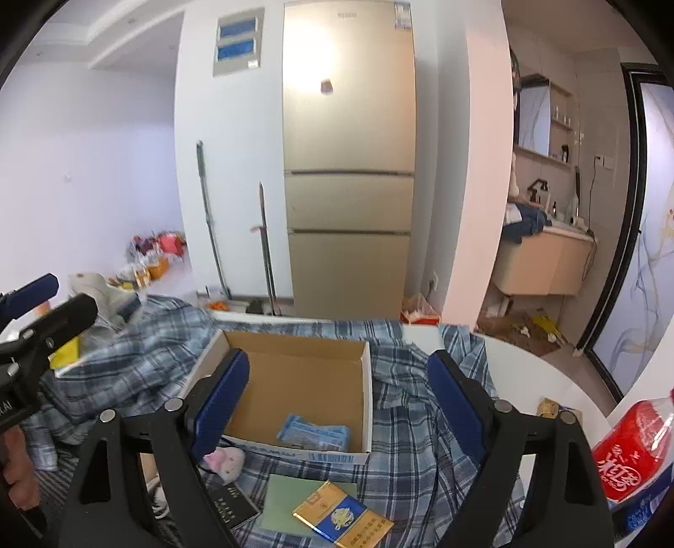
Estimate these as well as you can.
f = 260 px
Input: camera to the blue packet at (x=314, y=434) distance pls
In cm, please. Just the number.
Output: 25.2
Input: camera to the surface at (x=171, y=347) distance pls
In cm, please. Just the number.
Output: 38.2
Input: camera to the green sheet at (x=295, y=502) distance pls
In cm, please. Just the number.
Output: 19.1
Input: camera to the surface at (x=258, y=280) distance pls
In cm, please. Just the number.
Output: 179.1
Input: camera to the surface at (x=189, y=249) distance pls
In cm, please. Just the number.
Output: 170.5
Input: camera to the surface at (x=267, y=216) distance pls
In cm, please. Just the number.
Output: 155.6
